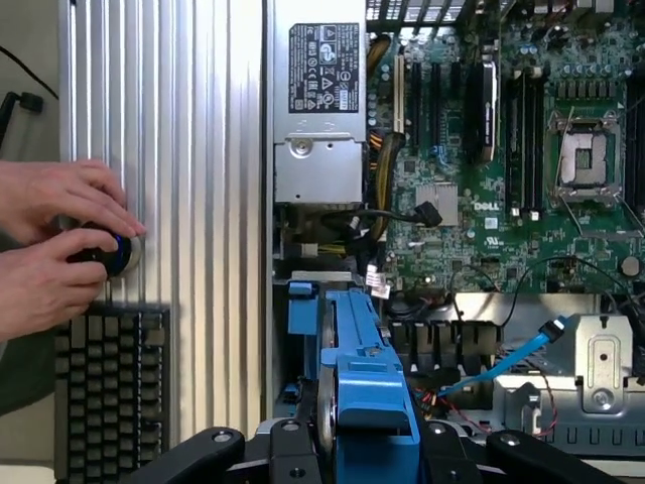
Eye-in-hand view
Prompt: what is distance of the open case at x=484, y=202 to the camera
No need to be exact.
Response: The camera is 17 inches from the open case at x=484, y=202.

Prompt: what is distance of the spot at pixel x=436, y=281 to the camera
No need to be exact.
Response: The camera is 17 inches from the spot at pixel x=436, y=281.

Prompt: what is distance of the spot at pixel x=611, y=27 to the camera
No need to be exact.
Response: The camera is 16 inches from the spot at pixel x=611, y=27.

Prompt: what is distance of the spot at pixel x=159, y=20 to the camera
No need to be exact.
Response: The camera is 18 inches from the spot at pixel x=159, y=20.

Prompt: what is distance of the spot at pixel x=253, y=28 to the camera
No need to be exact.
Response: The camera is 18 inches from the spot at pixel x=253, y=28.

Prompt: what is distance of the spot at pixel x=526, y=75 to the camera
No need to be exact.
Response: The camera is 16 inches from the spot at pixel x=526, y=75.

